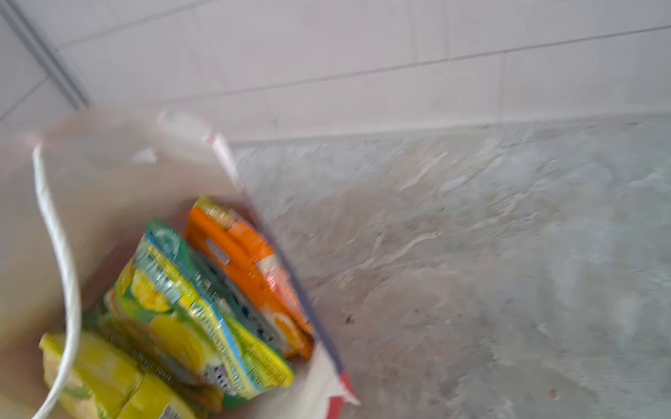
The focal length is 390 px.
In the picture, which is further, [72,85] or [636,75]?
[72,85]

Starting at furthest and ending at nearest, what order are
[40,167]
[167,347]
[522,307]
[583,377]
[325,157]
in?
[325,157] → [522,307] → [583,377] → [167,347] → [40,167]

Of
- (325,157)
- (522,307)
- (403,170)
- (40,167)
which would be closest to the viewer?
(40,167)

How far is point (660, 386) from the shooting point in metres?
0.284

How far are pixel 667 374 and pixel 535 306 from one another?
91 mm

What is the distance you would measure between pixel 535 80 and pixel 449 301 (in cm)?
27.6

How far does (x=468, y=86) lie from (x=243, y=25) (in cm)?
30.7

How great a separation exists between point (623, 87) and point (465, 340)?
323 millimetres

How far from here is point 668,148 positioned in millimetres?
429

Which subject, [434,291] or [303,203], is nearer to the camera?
[434,291]

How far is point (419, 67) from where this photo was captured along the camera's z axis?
1.744 feet

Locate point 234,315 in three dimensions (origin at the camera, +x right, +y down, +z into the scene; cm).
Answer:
(-6.8, 6.7, 24.7)

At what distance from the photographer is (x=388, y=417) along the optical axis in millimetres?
309

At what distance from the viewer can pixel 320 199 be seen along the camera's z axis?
0.524 metres

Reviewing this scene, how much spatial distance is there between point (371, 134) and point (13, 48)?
635mm

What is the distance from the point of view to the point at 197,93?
0.675m

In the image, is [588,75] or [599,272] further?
[588,75]

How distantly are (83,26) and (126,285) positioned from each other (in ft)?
1.960

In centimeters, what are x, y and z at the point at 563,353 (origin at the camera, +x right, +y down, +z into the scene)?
(17.8, 10.8, 31.4)

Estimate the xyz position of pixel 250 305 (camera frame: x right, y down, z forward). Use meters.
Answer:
(-0.061, 0.064, 0.263)

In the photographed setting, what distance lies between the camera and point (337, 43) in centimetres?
54.4

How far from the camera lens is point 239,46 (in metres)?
0.591

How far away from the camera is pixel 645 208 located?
1.274 ft
